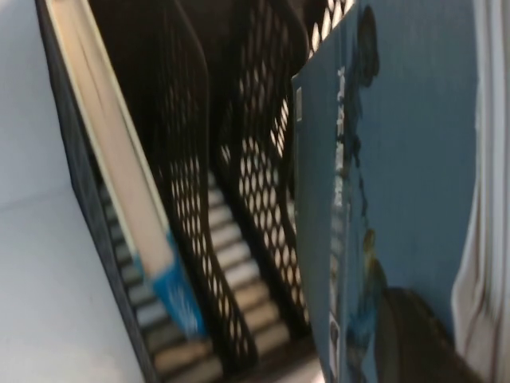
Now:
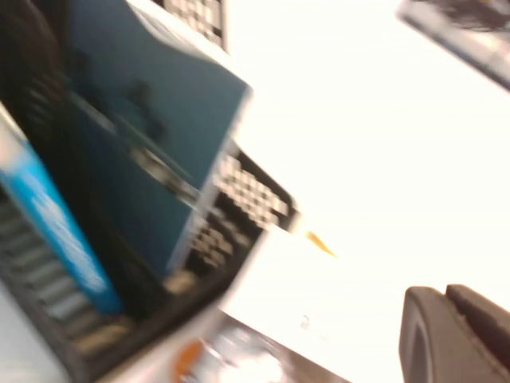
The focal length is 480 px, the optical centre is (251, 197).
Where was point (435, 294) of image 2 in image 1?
on the gripper
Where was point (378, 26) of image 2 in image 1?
out of view
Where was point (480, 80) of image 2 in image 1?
out of view
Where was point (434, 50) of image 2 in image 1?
out of view
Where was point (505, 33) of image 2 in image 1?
out of view
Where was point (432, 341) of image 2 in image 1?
on the gripper
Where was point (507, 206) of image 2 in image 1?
out of view
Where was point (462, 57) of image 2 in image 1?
out of view
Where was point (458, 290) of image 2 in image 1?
on the gripper
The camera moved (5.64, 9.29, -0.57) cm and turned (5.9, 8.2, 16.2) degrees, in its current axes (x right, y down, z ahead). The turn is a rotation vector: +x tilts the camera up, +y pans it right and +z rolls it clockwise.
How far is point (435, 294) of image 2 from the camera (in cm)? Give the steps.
Match in image 1: it moves with the camera, so can't triangulate
Estimated depth ≈ 10.4 cm
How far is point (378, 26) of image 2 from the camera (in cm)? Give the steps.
Match in image 1: out of view, so can't triangulate
Estimated depth ≈ 100.8 cm
